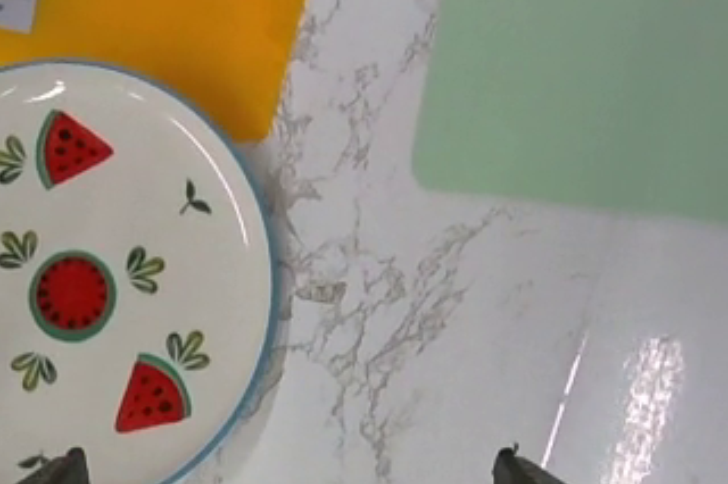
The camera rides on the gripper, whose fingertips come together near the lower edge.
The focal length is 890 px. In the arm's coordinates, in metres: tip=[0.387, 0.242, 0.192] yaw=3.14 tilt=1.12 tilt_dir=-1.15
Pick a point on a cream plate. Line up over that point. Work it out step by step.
Cream plate: pixel (55, 198)
Where the gripper would land: (651, 457)
Offset right in the image ~ -0.252 m
Offset up in the image ~ 0.122 m
Image right, in the arm's axes = (cos(yaw), sin(yaw)) = (cos(3.14), sin(3.14)) = (-1.000, 0.002)
Image up, in the arm's axes = (-sin(yaw), cos(yaw)) = (-0.002, -1.000)
Move = offset right * image right + offset up * image up = -0.252 * (-1.000, 0.002) + 0.122 * (-0.002, -1.000) = (0.252, -0.123) m
New position = tip + move = (0.387, 0.242) + (0.252, -0.123) = (0.639, 0.119) m
Length of the move = sqrt(0.252**2 + (-0.123)**2) = 0.280 m
Already lined up (within 0.02 m)? 0.280 >= 0.02, so no
